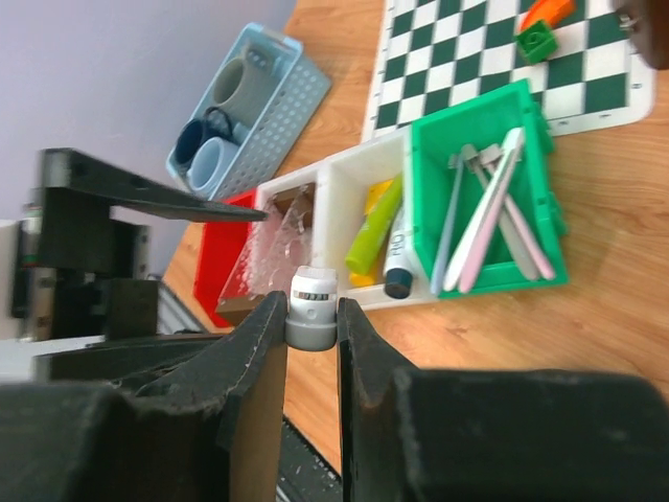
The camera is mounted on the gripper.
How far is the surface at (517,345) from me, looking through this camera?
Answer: 416 mm
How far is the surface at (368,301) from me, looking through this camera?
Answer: 494 mm
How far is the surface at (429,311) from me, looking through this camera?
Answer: 485 mm
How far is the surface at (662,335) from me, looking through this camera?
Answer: 349 mm
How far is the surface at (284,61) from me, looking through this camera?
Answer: 806 mm
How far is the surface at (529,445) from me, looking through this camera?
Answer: 32 mm
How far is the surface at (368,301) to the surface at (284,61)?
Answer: 521 mm
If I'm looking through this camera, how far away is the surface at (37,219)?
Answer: 214 mm
